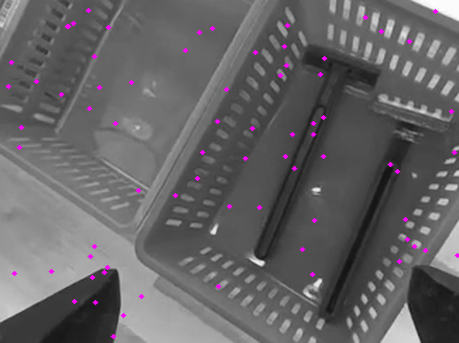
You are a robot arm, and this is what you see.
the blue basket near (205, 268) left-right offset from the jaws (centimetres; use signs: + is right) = -2.4
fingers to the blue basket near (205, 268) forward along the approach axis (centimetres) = 10.8
